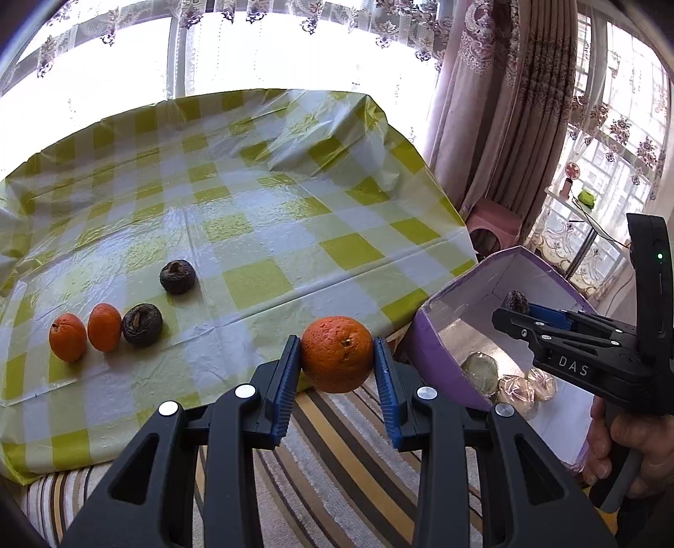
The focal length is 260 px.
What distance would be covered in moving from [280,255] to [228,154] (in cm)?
34.4

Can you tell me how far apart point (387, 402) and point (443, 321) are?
0.991 ft

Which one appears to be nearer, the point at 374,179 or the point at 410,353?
the point at 410,353

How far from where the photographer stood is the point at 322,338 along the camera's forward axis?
0.370 ft

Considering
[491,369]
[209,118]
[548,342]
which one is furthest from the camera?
[209,118]

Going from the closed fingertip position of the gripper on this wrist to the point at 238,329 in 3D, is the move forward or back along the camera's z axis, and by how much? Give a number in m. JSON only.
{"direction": "forward", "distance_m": 0.069}

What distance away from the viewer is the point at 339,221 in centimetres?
34.1

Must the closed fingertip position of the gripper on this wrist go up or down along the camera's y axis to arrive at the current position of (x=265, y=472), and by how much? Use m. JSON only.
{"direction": "down", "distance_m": 0.075}

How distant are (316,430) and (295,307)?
11.0cm

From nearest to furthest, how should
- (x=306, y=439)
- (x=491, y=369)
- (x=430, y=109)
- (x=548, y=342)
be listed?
(x=548, y=342), (x=306, y=439), (x=491, y=369), (x=430, y=109)

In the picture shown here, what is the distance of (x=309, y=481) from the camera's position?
0.368 ft

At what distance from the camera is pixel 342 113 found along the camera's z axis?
405 millimetres

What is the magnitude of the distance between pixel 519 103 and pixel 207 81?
5.127 feet

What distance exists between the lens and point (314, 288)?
245 mm

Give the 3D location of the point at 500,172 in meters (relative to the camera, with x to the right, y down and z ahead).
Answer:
(0.994, -0.660, 1.269)

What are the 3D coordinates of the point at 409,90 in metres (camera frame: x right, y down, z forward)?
(0.283, -0.754, 0.805)

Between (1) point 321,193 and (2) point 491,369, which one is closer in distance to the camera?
(2) point 491,369

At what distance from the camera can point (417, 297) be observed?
0.830 feet

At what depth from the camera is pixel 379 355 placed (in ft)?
0.334

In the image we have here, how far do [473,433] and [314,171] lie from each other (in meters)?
0.454

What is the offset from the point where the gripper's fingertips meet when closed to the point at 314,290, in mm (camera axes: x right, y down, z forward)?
(-22, -25, 113)

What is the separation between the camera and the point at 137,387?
0.467 ft

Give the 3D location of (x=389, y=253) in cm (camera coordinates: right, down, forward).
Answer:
(5.9, -3.1, 30.2)

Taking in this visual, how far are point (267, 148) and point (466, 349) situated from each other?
514 millimetres

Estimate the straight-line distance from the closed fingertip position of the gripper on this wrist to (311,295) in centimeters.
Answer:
11.2

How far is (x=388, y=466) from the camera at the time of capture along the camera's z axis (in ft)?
0.410
